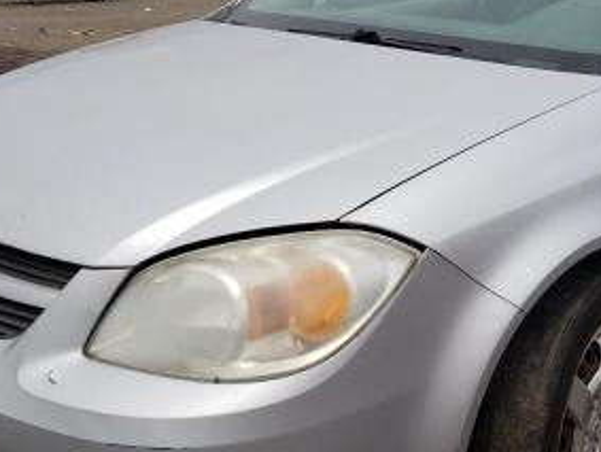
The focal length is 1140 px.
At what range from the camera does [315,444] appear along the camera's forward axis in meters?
1.97

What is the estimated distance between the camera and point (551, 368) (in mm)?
2237

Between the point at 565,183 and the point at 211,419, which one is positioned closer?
the point at 211,419

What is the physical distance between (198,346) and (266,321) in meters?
0.12

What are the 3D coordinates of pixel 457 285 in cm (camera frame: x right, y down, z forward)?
(29, 11, 209)

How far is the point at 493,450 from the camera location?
223 cm

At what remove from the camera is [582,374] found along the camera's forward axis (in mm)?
2437

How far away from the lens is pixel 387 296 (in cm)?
202

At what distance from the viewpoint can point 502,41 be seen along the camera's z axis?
2.84 meters

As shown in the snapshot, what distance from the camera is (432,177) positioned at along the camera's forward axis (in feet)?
7.04

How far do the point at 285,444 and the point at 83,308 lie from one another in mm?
430

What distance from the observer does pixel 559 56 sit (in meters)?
2.70

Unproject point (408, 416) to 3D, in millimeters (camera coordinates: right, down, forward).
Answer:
(197, 345, 2062)

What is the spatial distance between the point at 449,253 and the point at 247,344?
40 cm

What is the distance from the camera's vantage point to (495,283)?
2136 millimetres

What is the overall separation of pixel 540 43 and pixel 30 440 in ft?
5.04

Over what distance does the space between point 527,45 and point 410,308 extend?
103cm

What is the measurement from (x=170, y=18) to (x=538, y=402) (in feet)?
37.4

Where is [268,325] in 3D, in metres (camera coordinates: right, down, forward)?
(-0.05, 0.17, 1.99)

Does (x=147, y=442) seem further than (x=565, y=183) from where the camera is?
No
